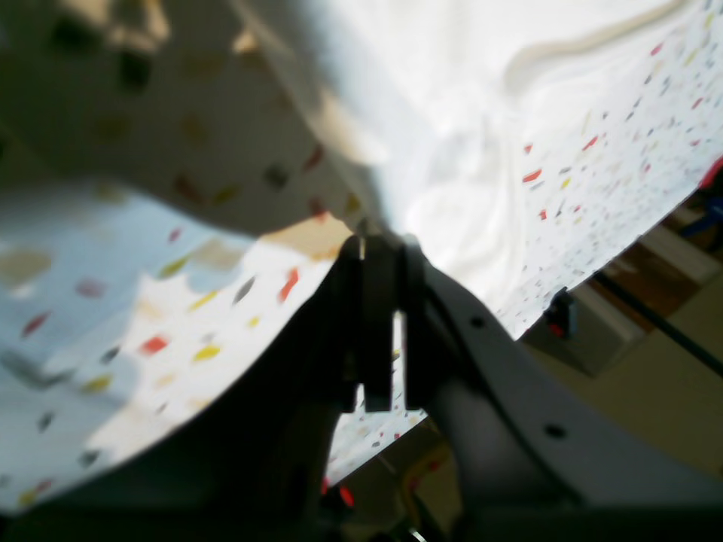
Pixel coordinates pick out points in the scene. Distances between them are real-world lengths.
distance the point at x=154, y=346 to the point at x=649, y=254 - 183.4 centimetres
camera-to-point at x=649, y=254 distance - 154.0 centimetres
lens-to-point at x=693, y=319 distance - 141.1 centimetres
the point at x=85, y=121 → the point at x=169, y=247 length - 4.6 centimetres
measured depth of the point at x=154, y=346 - 16.4 centimetres
the point at x=85, y=121-the point at x=169, y=247 closer to camera - The point at x=85, y=121
straight-line distance the point at x=183, y=114 to the point at x=144, y=92 - 1.1 centimetres
estimated depth of the point at x=183, y=114 - 11.4 centimetres
